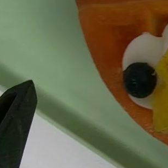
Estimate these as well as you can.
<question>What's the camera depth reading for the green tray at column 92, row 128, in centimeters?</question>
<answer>19.3 cm.</answer>
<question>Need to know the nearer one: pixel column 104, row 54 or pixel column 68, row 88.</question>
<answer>Pixel column 104, row 54.</answer>
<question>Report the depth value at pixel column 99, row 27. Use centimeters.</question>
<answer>14.4 cm.</answer>
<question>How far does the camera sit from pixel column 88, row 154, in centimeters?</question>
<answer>20.0 cm.</answer>
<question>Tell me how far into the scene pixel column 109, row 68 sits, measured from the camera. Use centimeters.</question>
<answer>14.5 cm.</answer>
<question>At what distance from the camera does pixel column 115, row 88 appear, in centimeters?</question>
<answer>14.5 cm.</answer>
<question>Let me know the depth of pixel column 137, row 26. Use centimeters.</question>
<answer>13.8 cm.</answer>
